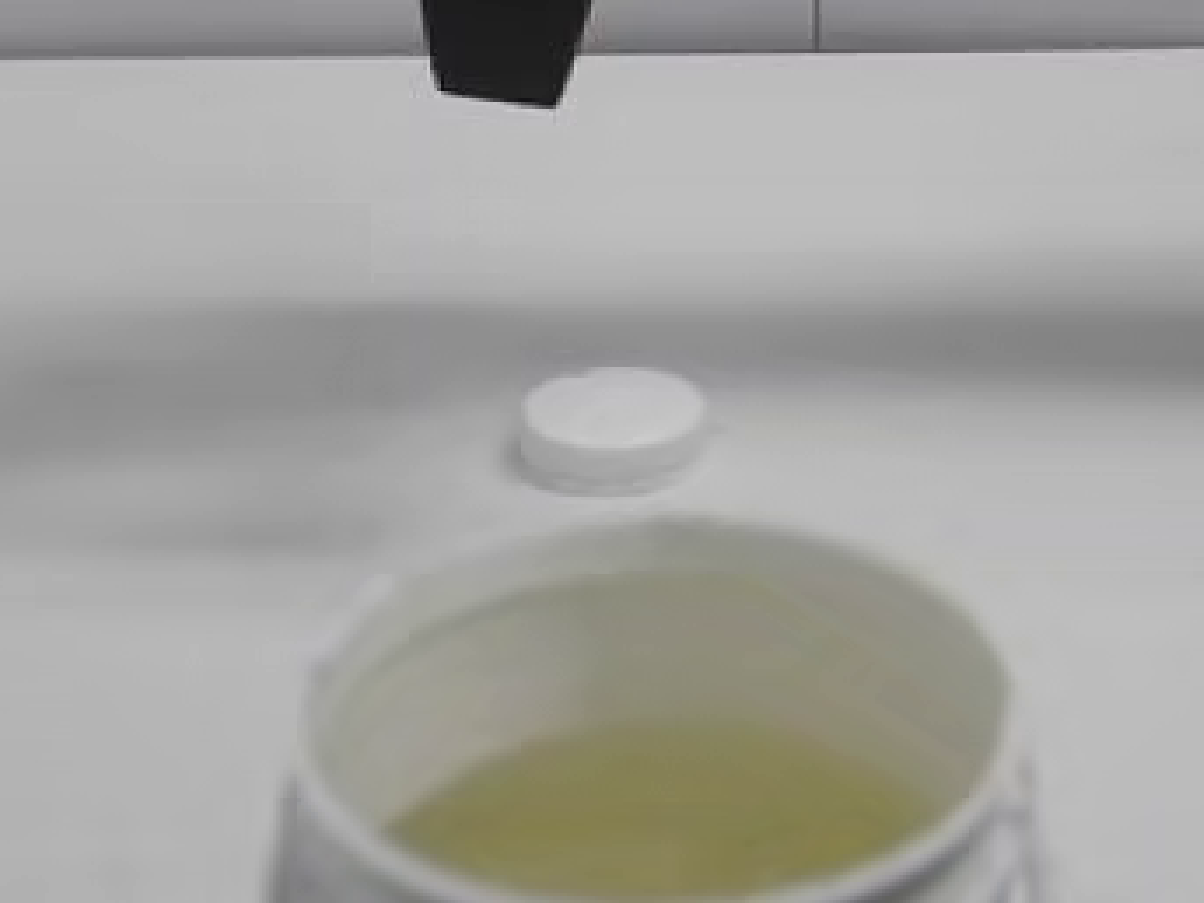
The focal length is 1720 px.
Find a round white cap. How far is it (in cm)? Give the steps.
Position in the image: (610, 428)
Endpoints: (523, 430), (705, 430)
Size in the image = 705 − 523 = 182 px
Actual size ≈ 3.9 cm
Depth = focal length × actual size / size in the image = 1720 × 3.9 / 182 = 36.9 cm
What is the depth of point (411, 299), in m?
0.448
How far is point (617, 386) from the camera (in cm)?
38.5
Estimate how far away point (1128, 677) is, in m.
0.302
